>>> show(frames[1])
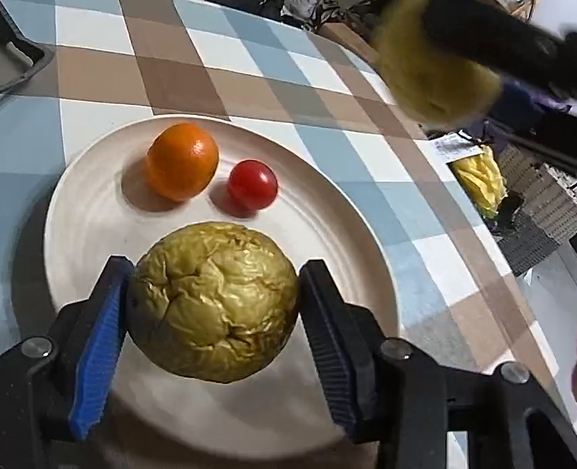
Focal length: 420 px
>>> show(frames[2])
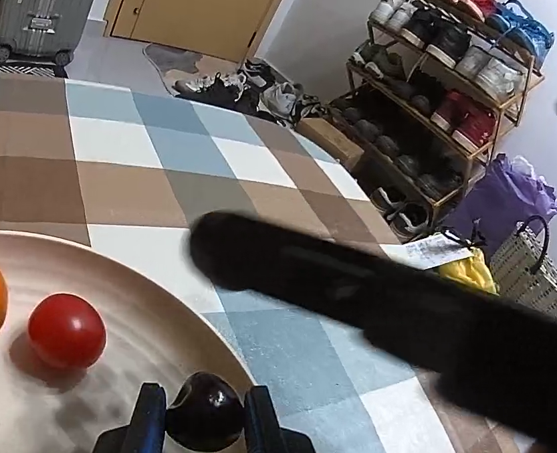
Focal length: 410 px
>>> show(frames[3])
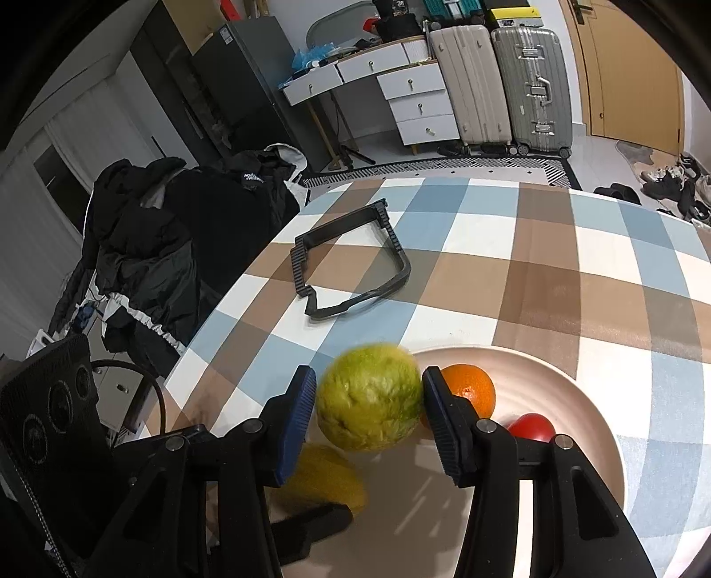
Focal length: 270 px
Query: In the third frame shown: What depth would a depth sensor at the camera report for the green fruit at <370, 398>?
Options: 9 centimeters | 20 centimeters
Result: 9 centimeters
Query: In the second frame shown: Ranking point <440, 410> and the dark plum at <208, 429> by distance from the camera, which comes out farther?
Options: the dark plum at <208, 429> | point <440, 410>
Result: point <440, 410>
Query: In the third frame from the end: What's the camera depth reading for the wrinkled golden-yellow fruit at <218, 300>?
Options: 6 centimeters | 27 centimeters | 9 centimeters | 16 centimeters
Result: 9 centimeters
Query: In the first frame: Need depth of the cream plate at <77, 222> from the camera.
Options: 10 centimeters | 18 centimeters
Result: 18 centimeters
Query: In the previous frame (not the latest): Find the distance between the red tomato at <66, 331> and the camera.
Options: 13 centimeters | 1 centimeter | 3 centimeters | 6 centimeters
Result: 13 centimeters
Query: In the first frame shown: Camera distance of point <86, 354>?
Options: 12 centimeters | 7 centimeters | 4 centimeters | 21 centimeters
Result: 7 centimeters
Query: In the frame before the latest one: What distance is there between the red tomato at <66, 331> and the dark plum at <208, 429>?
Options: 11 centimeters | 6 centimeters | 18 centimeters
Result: 6 centimeters
